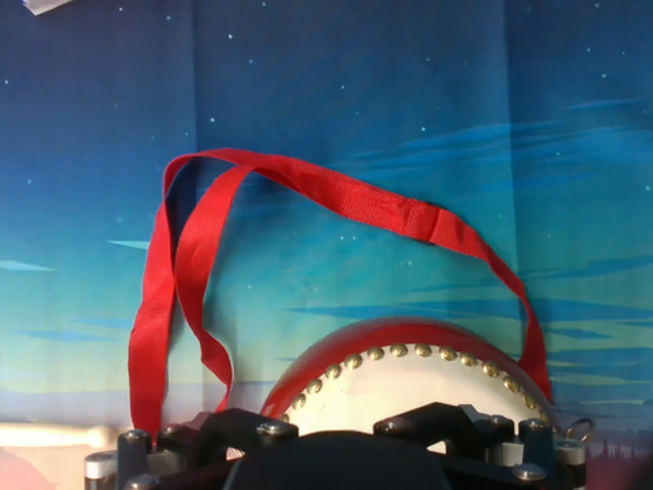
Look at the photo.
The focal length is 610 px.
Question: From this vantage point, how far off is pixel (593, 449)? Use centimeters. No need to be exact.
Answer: Its depth is about 43 centimeters.

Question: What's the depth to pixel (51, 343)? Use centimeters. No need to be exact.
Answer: Maybe 43 centimeters.

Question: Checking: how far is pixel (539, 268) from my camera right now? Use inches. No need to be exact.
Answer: Somewhere near 17 inches.

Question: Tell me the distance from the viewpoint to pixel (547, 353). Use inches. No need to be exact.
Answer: Close to 17 inches.

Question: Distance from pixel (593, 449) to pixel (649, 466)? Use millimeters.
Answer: 42 millimeters or so.

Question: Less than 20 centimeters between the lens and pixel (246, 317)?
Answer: no

